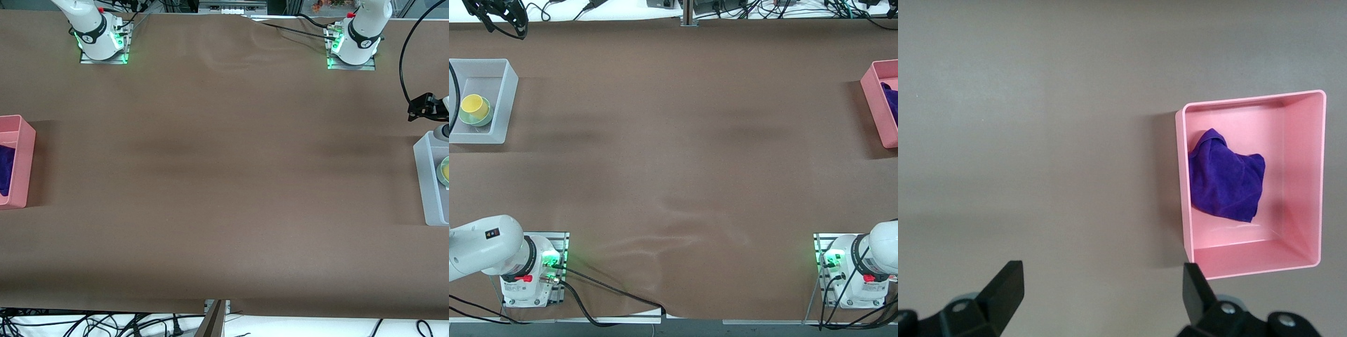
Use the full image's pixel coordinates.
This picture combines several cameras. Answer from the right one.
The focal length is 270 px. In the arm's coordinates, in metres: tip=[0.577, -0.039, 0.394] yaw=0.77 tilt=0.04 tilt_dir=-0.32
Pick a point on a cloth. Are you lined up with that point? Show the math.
Cloth: pixel (1224, 185)
Going straight down, the gripper lands at: (1113, 168)
Offset right in the image ≈ 0.221 m
Offset up in the image ≈ -0.032 m
Image right, in the arm's axes = (cos(yaw), sin(yaw)) = (cos(0.77), sin(0.77)) = (0.718, 0.696)
Image up, in the arm's axes = (-sin(yaw), cos(yaw)) = (-0.696, 0.718)
Move = offset right × image right + offset up × image up = 0.221 × (0.718, 0.696) + (-0.032) × (-0.696, 0.718) = (0.181, 0.131) m
Target = tip + move = (0.577, -0.039) + (0.181, 0.131) = (0.758, 0.092) m
Length of the move = √(0.181² + 0.131²) = 0.223 m
Lined up (within 0.02 m)? 0.223 ≥ 0.02, so no
